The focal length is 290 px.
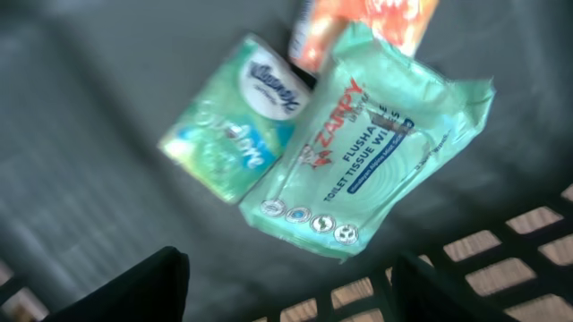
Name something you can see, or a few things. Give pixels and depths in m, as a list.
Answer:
- pale green wipes pack (367, 153): 0.139 m
- orange packet (397, 20): 0.132 m
- smaller green tissue pack (238, 121): 0.144 m

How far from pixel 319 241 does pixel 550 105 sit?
148 mm

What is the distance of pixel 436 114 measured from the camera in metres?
0.132

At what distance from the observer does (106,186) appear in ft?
0.625

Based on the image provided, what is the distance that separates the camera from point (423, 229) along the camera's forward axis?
182mm

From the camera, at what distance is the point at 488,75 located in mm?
157

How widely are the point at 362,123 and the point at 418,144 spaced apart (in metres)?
0.029

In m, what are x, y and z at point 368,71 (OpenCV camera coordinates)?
(0.035, -0.040, 0.127)

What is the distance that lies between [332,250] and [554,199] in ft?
0.408

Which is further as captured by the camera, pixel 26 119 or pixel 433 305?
pixel 26 119

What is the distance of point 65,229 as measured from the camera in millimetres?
201

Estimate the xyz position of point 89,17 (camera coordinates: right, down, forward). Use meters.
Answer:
(-0.110, -0.080, 0.159)

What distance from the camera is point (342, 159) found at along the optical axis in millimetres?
142

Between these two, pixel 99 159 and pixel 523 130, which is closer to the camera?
pixel 523 130

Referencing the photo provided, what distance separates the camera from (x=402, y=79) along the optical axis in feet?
0.424

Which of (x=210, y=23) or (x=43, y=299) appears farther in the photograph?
(x=43, y=299)

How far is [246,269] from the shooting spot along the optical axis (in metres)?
0.202
